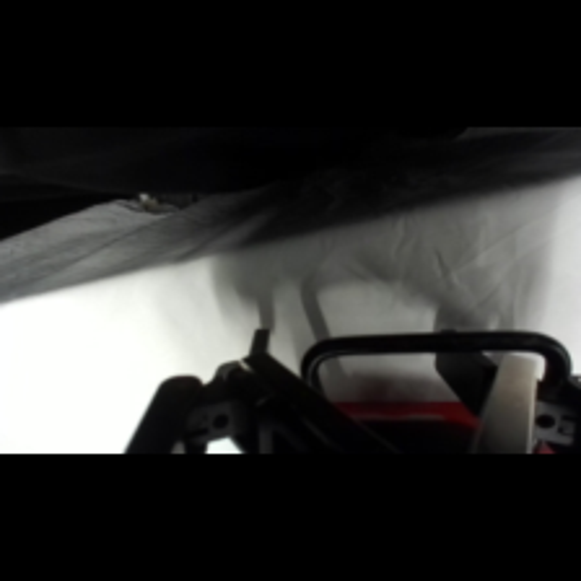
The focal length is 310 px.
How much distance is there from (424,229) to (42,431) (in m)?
0.282

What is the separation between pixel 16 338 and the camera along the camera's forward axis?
7.71 inches

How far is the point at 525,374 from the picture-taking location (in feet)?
0.315

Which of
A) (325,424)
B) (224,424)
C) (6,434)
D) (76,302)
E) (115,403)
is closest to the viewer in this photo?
(325,424)

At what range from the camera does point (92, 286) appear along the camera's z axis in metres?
0.176

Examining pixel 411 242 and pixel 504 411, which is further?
pixel 411 242

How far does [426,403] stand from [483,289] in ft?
0.216

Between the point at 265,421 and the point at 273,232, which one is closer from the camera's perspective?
the point at 265,421

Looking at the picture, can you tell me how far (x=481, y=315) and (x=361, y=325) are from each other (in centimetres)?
5.7

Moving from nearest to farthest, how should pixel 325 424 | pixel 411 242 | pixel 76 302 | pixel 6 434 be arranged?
1. pixel 325 424
2. pixel 411 242
3. pixel 76 302
4. pixel 6 434

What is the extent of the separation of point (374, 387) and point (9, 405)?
24.8 centimetres

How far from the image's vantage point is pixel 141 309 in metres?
0.177

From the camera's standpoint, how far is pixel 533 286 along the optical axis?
0.145 meters

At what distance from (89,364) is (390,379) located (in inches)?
7.16

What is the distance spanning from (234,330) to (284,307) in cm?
3.2

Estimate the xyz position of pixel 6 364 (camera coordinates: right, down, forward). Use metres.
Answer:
(-0.186, 0.046, 0.205)

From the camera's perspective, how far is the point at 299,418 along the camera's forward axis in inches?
3.20

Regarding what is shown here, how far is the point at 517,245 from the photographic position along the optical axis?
140mm

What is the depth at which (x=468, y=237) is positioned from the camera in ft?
0.465

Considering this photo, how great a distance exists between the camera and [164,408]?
0.294ft

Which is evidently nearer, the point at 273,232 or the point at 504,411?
the point at 504,411

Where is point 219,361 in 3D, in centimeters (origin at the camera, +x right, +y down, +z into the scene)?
(-4.2, 3.9, 18.3)

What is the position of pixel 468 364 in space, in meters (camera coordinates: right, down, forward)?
(0.067, 0.027, 0.119)
